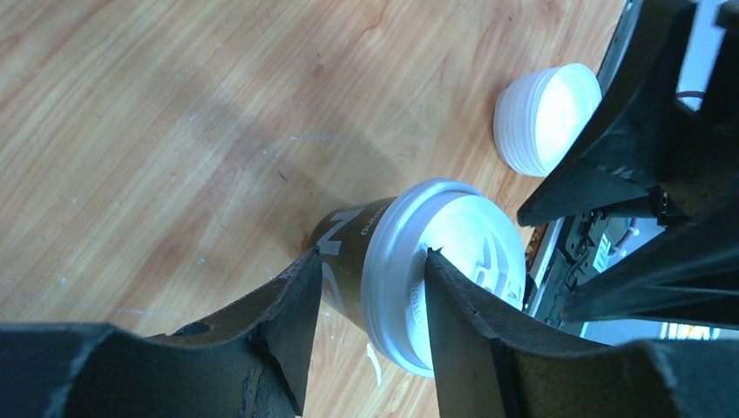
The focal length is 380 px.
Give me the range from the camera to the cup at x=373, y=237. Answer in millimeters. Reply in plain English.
I'd estimate 155 mm.
